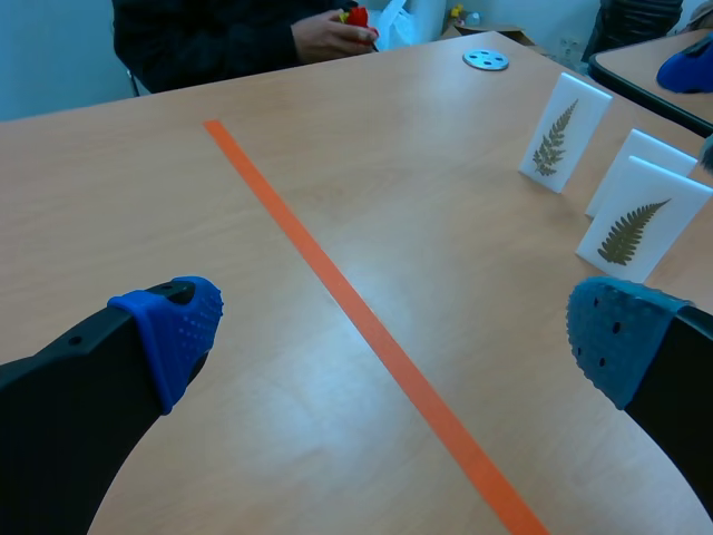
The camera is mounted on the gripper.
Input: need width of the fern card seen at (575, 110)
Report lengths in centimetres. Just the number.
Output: 5.2
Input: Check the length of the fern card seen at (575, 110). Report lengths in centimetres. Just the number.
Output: 11.0
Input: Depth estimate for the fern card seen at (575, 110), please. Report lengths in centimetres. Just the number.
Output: 43.5
